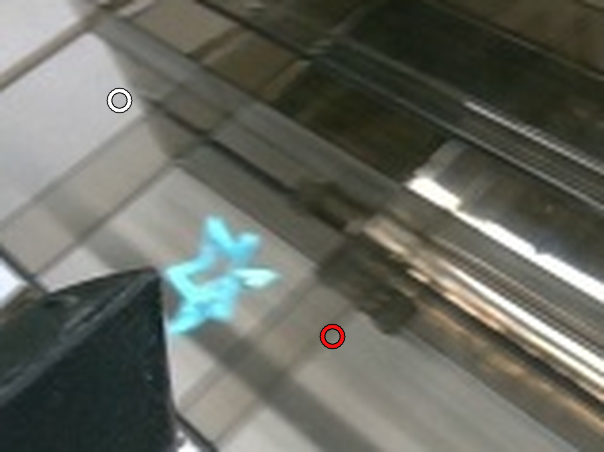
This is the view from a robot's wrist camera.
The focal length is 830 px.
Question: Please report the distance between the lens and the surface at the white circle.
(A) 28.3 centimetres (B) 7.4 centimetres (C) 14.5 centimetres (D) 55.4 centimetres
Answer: (A) 28.3 centimetres

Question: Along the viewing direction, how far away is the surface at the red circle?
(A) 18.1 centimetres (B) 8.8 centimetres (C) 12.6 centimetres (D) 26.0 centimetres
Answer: (D) 26.0 centimetres

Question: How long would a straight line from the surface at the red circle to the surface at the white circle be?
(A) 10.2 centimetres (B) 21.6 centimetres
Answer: (A) 10.2 centimetres

